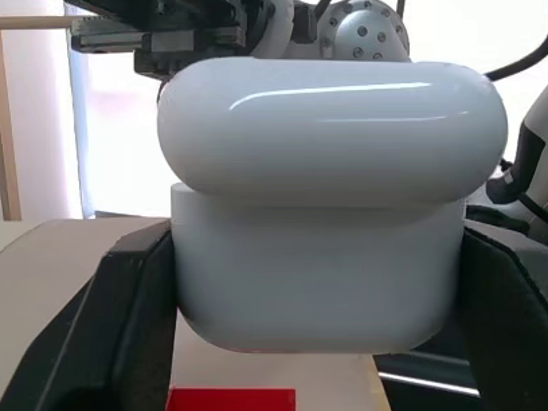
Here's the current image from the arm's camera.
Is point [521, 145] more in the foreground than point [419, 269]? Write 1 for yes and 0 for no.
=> 0
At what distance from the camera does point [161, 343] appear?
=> 8.3 centimetres
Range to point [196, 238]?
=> 8.6 centimetres
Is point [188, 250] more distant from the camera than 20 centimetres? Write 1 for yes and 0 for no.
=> 0
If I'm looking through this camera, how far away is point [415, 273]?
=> 8.6 centimetres
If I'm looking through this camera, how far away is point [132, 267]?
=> 7.8 centimetres
